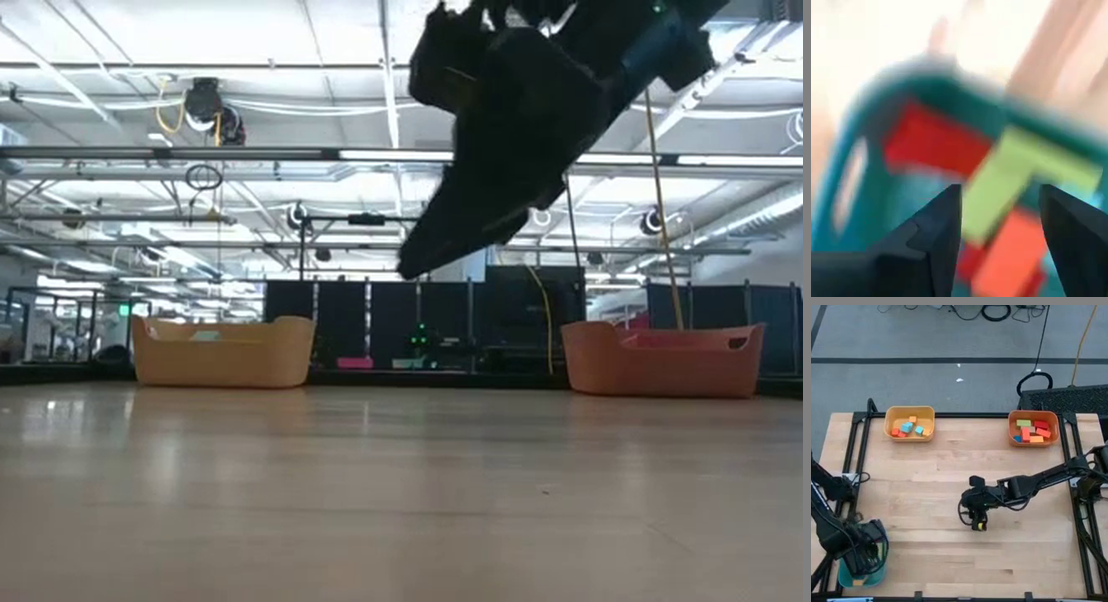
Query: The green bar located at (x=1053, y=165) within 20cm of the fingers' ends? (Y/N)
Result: Y.
